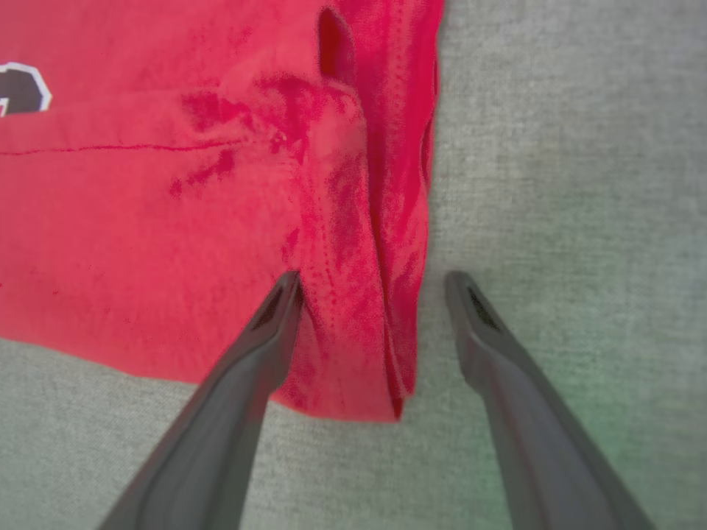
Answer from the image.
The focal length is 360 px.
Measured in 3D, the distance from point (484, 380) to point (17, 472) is 19.6 cm.
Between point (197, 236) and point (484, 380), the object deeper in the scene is point (197, 236).
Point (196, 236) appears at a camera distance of 11.7 cm.
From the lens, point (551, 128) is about 8.9 cm away.
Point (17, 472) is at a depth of 15.0 cm.
